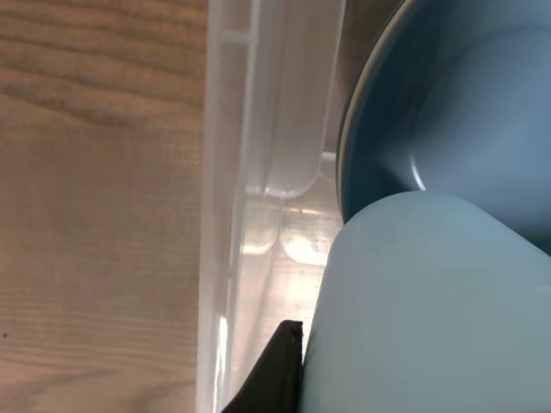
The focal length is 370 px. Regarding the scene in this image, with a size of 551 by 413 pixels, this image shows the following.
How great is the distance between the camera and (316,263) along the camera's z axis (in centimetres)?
23.7

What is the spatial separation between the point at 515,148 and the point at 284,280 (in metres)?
0.152

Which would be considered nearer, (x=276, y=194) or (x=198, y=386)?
(x=276, y=194)

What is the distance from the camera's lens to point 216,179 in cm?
22.0

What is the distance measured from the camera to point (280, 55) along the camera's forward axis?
0.633ft

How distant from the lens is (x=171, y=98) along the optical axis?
0.204 meters

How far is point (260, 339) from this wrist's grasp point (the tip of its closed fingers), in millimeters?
179

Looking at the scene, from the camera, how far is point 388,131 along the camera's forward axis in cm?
17.2

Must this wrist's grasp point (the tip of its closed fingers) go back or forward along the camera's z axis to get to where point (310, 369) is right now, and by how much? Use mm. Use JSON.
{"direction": "back", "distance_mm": 26}

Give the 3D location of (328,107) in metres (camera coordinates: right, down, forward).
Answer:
(0.029, -0.054, 0.201)

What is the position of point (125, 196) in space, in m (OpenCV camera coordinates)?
(-0.088, -0.006, 0.228)

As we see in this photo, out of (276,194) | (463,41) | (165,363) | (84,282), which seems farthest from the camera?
(165,363)

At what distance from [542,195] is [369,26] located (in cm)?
12.3

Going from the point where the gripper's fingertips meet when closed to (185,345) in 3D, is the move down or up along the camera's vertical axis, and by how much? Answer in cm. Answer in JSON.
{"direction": "down", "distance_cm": 6.5}

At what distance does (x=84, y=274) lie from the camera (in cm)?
25.0

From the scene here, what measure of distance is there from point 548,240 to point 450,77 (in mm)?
99

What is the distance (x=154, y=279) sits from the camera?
24.9cm

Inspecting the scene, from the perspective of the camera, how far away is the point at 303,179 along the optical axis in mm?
215

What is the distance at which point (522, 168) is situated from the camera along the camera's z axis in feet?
0.580

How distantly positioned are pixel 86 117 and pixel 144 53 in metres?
0.049

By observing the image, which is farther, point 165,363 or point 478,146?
point 165,363

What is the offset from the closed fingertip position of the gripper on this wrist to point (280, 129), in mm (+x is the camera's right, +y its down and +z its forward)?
(-2, -77, 112)

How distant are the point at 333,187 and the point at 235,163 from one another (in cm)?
5.8

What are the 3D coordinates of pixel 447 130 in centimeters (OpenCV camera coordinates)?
(8.3, -3.7, 17.4)

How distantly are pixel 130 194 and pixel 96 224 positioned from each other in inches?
1.22

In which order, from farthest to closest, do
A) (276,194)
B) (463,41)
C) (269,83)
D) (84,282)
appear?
(84,282)
(276,194)
(269,83)
(463,41)

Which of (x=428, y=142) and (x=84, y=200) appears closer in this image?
(x=428, y=142)
